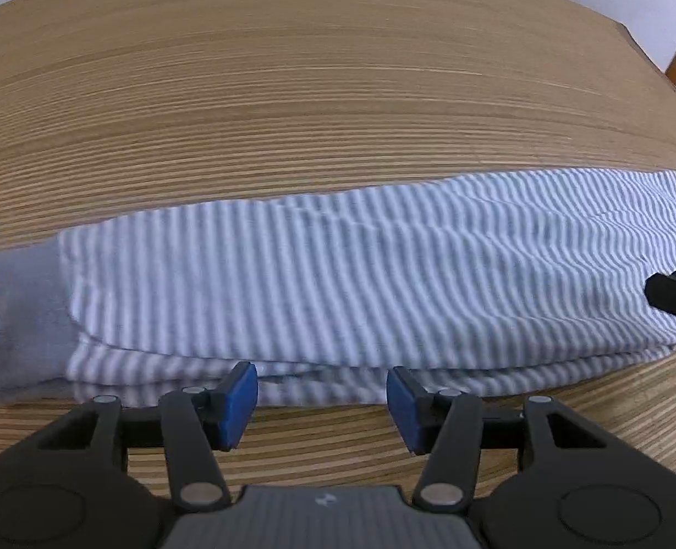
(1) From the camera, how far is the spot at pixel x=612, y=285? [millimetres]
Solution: 249
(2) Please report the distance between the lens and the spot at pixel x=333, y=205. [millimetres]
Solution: 250
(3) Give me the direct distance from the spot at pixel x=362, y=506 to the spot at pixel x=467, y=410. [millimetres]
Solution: 44
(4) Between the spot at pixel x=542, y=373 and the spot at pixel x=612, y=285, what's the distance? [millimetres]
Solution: 96
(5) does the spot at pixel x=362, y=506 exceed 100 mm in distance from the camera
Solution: No.
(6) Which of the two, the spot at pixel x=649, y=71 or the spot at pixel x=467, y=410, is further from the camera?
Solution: spot at pixel x=649, y=71
